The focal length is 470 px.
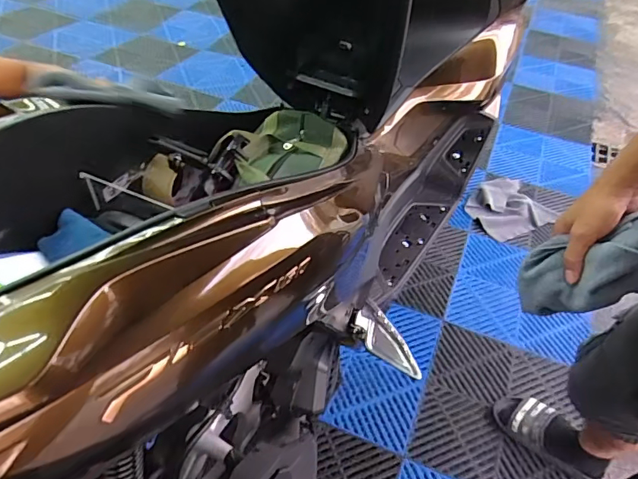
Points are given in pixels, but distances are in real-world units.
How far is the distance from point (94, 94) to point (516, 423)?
43.50 inches

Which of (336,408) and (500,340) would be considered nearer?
(336,408)

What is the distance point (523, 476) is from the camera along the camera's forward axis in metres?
1.063

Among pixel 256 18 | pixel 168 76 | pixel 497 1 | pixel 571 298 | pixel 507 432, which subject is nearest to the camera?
pixel 571 298

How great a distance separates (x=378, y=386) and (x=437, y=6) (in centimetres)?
92.5

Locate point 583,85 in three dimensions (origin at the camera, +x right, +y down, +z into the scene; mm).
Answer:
(1409, -818, 2415)

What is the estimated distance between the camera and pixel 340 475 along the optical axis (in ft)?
3.515

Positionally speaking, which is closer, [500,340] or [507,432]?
[507,432]

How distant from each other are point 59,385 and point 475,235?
1501 mm

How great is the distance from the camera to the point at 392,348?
77.7 centimetres

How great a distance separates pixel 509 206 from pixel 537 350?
0.626 m

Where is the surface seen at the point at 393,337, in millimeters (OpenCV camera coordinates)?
(125, 163, 789)

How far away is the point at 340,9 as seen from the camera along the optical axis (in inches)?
31.12

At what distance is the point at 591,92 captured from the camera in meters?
2.362

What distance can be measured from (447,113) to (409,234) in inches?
12.26

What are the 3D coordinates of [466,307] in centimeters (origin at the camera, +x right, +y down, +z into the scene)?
(44.3, 20.2, 140.1)

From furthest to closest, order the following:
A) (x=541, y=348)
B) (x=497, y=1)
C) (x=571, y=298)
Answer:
(x=541, y=348)
(x=497, y=1)
(x=571, y=298)

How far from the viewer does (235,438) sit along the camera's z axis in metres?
0.891

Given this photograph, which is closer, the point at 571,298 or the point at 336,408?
the point at 571,298

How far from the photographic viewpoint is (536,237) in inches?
64.27

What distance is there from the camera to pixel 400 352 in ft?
2.556

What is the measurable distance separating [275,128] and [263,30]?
170mm

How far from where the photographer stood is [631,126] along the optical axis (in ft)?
7.442
